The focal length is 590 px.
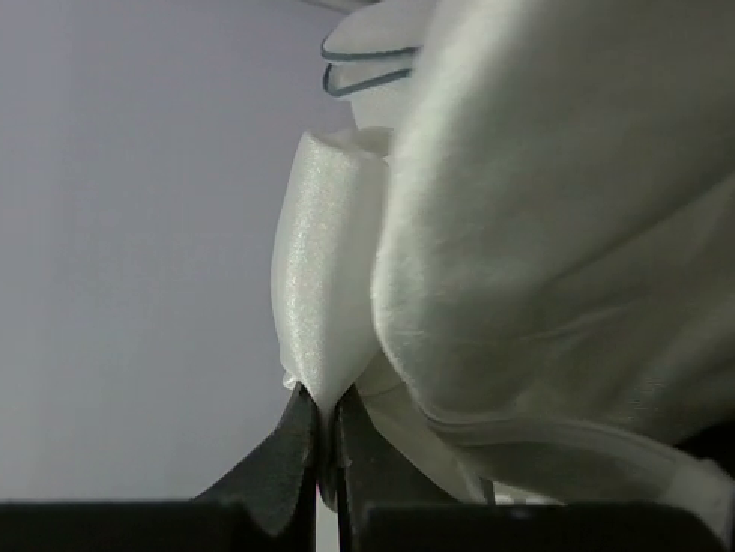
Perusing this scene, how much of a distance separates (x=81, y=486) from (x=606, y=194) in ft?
2.885

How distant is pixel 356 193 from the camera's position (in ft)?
0.434

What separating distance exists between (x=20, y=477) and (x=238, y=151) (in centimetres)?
56.1

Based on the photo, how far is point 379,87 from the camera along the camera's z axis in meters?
0.489

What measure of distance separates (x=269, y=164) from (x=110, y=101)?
0.191 metres

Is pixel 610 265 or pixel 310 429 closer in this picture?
pixel 310 429

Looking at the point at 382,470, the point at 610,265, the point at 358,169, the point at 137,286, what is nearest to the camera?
the point at 382,470

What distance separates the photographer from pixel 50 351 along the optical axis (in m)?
0.738

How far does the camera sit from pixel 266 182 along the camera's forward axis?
2.339ft

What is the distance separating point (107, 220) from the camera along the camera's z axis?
697 millimetres

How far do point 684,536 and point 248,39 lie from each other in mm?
700

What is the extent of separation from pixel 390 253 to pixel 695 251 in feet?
0.293

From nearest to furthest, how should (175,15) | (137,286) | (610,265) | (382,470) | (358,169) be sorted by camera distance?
(382,470) < (358,169) < (610,265) < (175,15) < (137,286)

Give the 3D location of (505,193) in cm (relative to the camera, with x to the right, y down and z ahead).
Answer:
(3.2, -1.9, 13.9)

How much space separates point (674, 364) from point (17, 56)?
27.64 inches

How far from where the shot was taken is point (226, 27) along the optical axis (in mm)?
650

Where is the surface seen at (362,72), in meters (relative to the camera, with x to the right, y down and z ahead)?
(-0.004, -0.167, 0.492)

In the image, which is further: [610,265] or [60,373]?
[60,373]

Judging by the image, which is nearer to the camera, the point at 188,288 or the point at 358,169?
the point at 358,169

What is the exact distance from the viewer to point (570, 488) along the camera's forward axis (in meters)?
0.149

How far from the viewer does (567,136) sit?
141 mm

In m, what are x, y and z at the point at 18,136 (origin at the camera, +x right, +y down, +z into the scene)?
(-0.395, -0.159, 0.650)

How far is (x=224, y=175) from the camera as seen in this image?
27.65 inches
